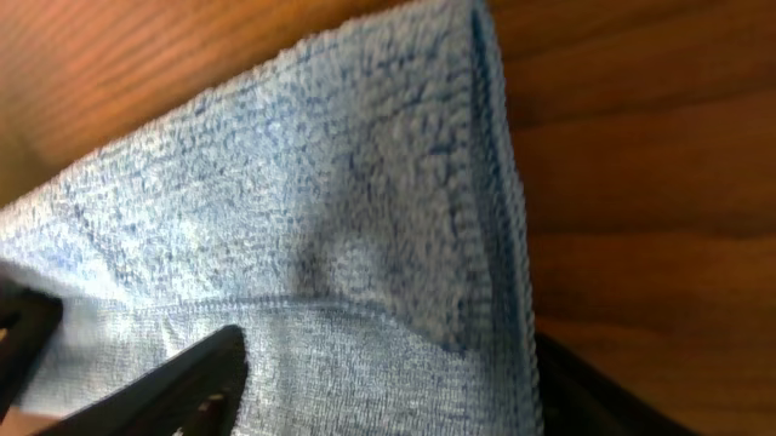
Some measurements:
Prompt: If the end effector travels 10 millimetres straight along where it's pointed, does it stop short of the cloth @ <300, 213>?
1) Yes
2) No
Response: 1) Yes

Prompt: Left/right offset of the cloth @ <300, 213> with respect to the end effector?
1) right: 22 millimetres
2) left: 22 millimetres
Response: 2) left: 22 millimetres

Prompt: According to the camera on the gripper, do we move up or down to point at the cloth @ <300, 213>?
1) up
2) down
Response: 1) up

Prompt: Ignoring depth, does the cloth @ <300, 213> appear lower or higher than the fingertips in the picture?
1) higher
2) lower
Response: 1) higher

